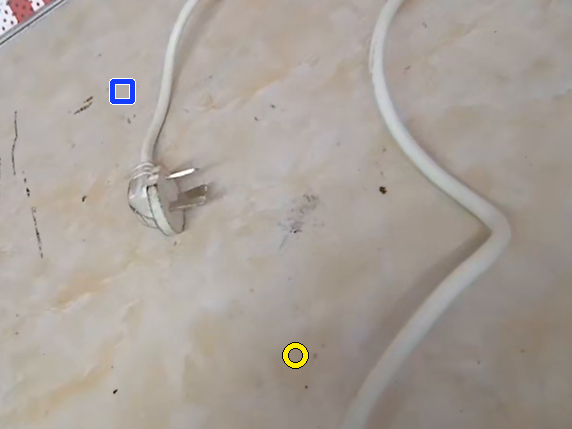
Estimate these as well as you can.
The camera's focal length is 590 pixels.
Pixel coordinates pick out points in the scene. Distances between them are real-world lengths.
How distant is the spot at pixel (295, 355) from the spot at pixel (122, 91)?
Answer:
That's roughly 22.1 centimeters.
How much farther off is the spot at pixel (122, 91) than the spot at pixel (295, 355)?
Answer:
13.7 centimeters behind.
